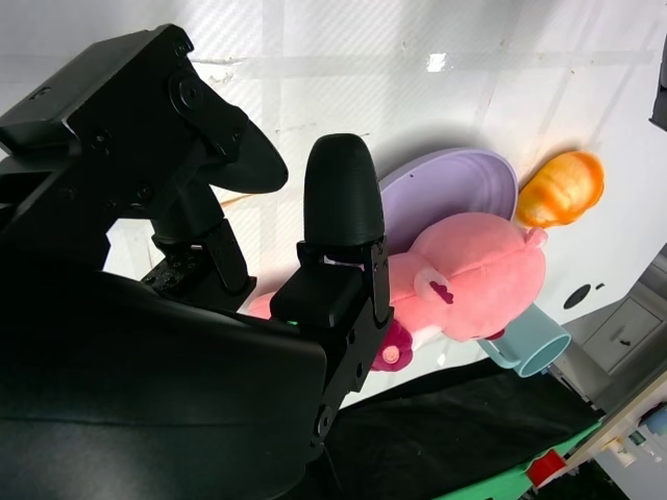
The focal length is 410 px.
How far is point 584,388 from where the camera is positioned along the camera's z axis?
81.84 inches

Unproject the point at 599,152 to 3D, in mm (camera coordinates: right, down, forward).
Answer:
(291, -111, 450)

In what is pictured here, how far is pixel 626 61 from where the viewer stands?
0.374m

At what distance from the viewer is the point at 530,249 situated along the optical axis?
0.322 metres

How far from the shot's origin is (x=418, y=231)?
1.248 feet

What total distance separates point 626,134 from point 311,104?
15.45 inches

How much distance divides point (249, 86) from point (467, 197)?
22.8 cm

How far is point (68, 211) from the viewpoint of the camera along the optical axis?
0.065 m

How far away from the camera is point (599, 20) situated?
326 mm

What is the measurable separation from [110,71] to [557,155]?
1.439 ft

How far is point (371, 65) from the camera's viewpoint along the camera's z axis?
262 mm

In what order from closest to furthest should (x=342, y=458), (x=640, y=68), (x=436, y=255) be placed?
1. (x=436, y=255)
2. (x=640, y=68)
3. (x=342, y=458)

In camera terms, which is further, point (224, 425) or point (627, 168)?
point (627, 168)

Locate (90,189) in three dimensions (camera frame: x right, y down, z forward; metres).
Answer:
(-0.041, -0.011, 0.068)

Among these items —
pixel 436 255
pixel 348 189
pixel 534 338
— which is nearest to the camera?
pixel 348 189

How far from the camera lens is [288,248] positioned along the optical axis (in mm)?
327

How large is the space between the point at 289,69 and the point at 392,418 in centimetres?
76.7

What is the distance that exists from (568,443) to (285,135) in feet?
3.639

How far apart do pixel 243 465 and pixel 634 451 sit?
287.4 centimetres

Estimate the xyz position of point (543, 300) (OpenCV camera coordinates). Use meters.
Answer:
(0.327, 0.075, 0.645)

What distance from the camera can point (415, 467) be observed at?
797 millimetres

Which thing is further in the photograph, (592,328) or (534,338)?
(592,328)

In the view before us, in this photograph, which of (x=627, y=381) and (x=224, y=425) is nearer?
(x=224, y=425)
